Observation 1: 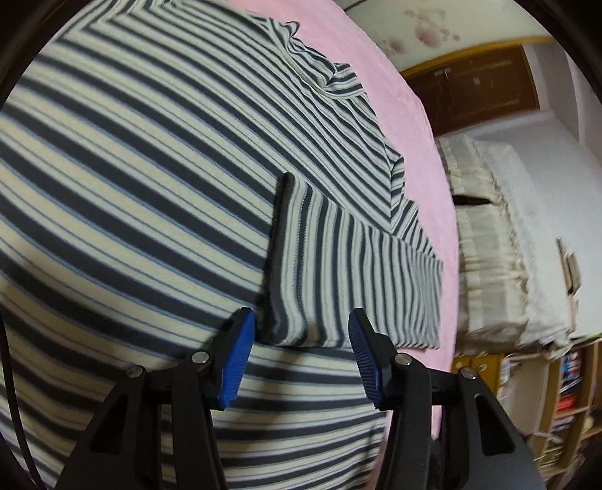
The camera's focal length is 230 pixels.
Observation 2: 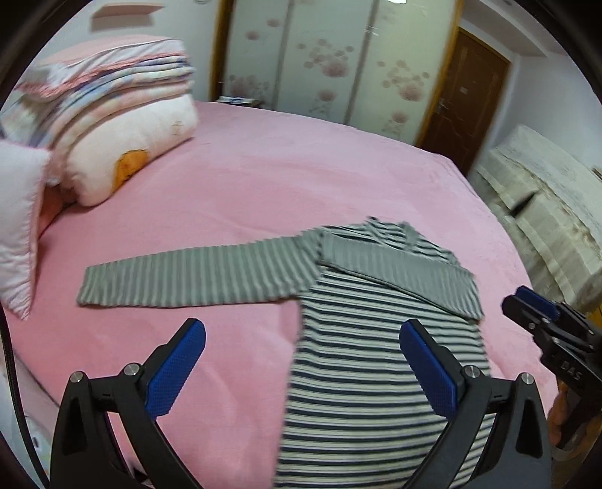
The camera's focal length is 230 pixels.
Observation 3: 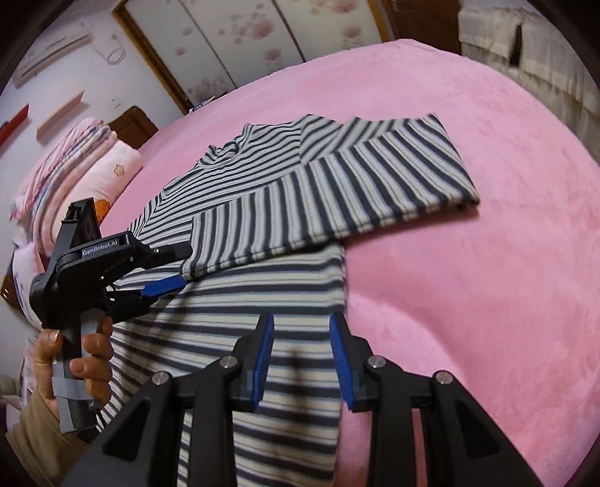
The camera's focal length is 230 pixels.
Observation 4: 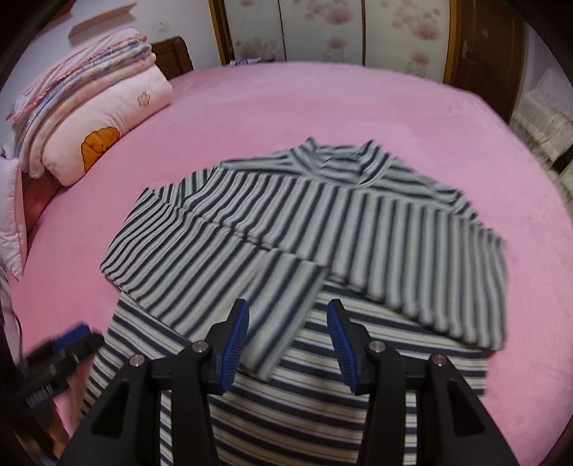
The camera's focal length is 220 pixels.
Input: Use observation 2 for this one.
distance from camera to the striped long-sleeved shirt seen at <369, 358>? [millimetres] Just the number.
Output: 335
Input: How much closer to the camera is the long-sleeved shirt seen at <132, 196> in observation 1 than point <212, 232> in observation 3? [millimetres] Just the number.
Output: 172
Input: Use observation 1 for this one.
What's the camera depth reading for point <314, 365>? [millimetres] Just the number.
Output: 146
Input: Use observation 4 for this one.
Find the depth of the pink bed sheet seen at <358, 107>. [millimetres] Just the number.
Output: 446
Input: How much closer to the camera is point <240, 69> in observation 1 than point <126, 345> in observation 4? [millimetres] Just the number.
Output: 40
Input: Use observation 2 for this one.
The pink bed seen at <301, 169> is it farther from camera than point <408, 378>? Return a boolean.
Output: true
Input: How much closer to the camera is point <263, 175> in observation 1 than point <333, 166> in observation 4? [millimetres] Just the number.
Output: 144
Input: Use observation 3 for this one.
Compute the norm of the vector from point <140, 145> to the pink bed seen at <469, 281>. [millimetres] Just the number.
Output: 2079
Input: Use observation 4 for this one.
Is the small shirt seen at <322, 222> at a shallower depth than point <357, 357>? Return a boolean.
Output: false
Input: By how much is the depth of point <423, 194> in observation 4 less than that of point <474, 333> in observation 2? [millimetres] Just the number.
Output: 143
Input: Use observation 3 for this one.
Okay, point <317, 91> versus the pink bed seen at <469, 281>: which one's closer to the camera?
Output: pink bed seen at <469, 281>
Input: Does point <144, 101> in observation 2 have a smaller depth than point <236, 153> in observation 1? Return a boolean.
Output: false
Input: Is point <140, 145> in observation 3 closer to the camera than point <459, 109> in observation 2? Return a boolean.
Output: true
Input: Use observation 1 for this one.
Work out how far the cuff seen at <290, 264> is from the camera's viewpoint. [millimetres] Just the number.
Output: 140
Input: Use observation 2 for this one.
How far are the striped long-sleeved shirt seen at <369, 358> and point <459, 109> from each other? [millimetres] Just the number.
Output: 2979
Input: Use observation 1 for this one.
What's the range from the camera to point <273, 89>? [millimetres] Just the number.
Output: 158
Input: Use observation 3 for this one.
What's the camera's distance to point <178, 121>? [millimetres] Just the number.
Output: 1308
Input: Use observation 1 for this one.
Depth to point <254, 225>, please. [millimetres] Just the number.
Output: 132
